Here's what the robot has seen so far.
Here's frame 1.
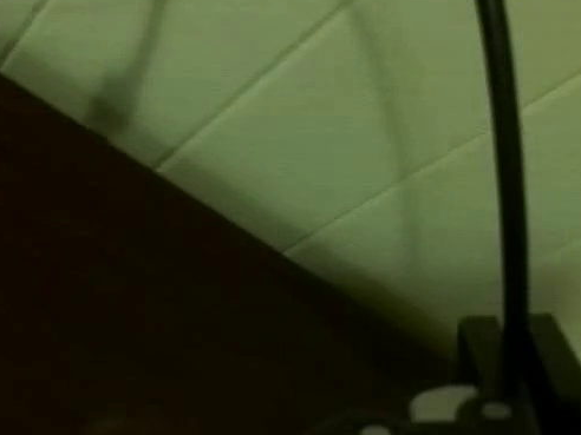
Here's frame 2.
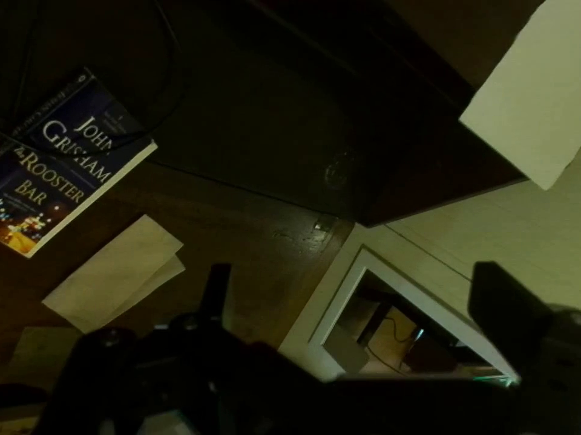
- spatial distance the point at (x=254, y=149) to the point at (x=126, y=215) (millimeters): 198
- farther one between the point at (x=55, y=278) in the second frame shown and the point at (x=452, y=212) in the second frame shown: point at (x=452, y=212) in the second frame shown
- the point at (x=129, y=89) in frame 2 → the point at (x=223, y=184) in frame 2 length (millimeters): 190
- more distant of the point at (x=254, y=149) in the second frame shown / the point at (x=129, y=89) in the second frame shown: point at (x=254, y=149) in the second frame shown
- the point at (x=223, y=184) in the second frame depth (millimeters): 629
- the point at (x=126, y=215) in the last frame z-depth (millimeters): 563
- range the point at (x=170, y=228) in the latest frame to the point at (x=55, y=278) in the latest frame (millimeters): 155
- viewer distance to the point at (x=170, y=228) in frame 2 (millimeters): 612
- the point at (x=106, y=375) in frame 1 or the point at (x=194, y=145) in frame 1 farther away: point at (x=194, y=145) in frame 1
